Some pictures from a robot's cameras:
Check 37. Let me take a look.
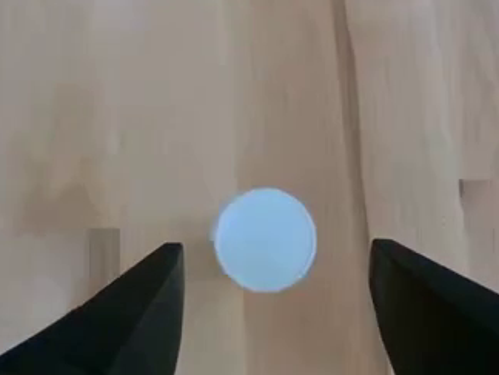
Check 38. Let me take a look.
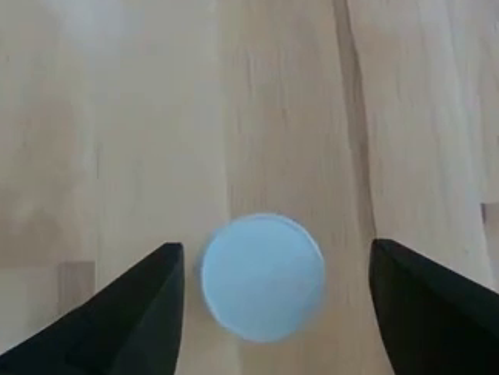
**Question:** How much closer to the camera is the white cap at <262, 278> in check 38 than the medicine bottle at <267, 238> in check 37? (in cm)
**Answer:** 2.7 cm.

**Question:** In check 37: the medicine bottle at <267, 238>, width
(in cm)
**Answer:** 2.7 cm.

